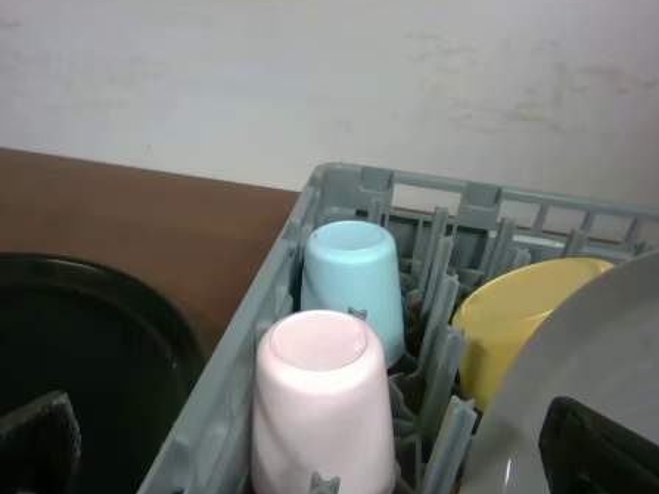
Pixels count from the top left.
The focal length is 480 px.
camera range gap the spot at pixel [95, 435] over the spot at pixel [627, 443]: 200 millimetres
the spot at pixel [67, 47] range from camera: 593 millimetres
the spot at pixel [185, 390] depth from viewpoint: 306 millimetres
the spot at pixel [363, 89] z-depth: 567 millimetres
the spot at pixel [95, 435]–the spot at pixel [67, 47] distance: 526 millimetres
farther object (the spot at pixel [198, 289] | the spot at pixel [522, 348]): the spot at pixel [198, 289]
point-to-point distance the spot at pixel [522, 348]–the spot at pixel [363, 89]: 410 millimetres
